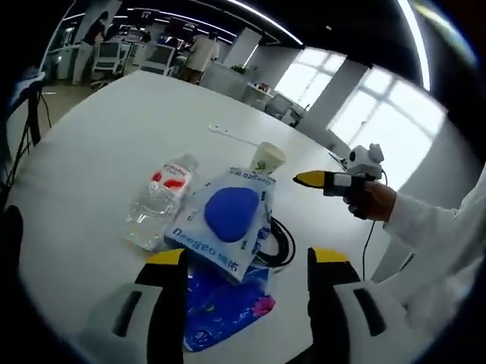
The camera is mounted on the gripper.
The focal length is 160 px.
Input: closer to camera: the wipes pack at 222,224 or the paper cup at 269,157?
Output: the wipes pack
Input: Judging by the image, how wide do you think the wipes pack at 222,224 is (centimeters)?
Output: approx. 13 cm
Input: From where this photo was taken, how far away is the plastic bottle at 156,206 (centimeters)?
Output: approx. 16 cm
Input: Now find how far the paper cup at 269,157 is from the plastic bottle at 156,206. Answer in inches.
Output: approx. 10 in
